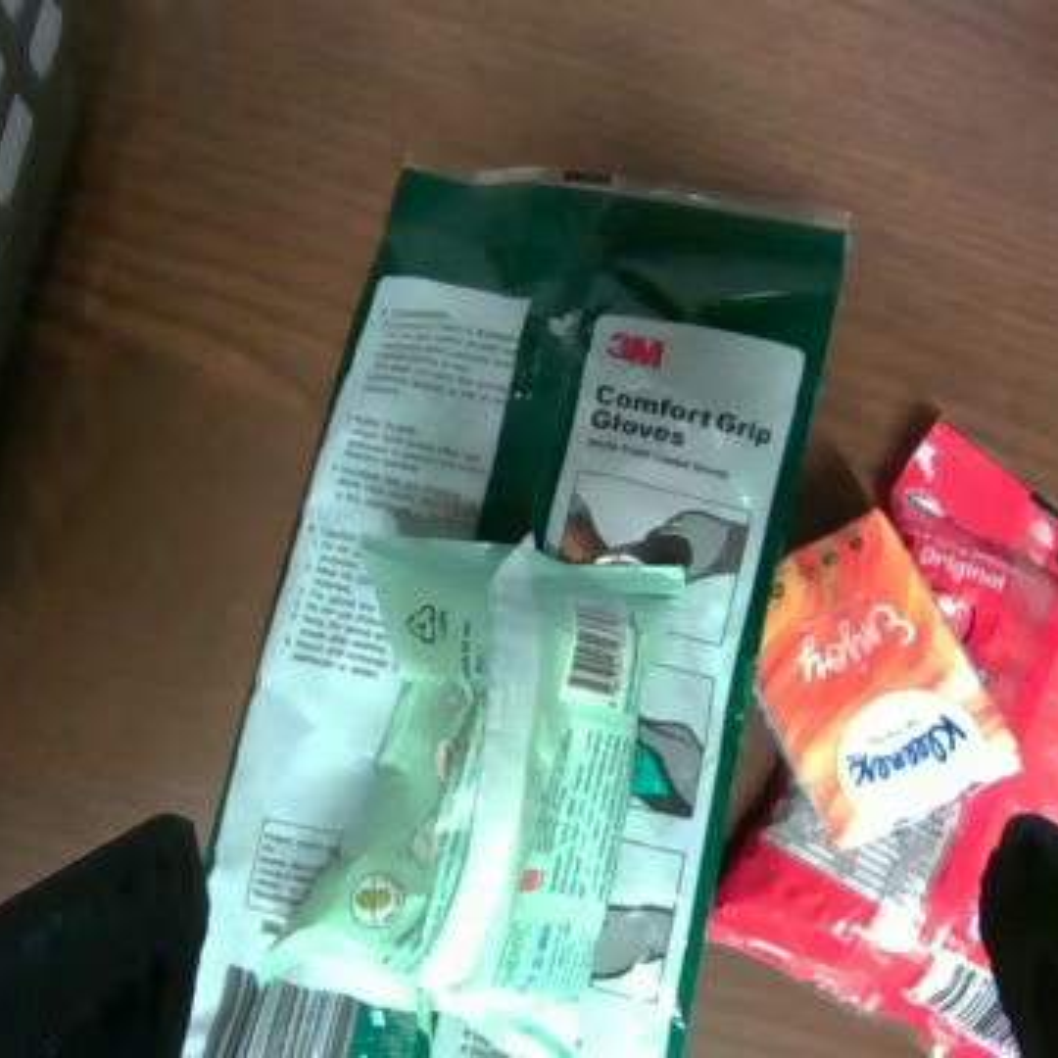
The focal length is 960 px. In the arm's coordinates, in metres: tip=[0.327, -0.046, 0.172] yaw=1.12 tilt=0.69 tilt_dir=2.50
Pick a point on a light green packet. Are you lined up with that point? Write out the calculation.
Light green packet: at (451, 912)
Spot straight below the gripper: (492, 797)
Gap right in the picture ≈ -0.008 m
Gap up in the picture ≈ -0.025 m
Picture right, in the arm's axes = (cos(yaw), sin(yaw)) = (cos(1.12), sin(1.12)) = (0.436, 0.900)
Picture up, in the arm's axes = (-sin(yaw), cos(yaw)) = (-0.900, 0.436)
Move = gap right × picture right + gap up × picture up = -0.008 × (0.436, 0.900) + (-0.025) × (-0.900, 0.436) = (0.019, -0.018) m
New position = tip + move = (0.327, -0.046) + (0.019, -0.018) = (0.346, -0.064) m
Distance to move = √(0.019² + (-0.018)²) = 0.026 m
Lined up (within 0.02 m)? 0.026 ≥ 0.02, so no
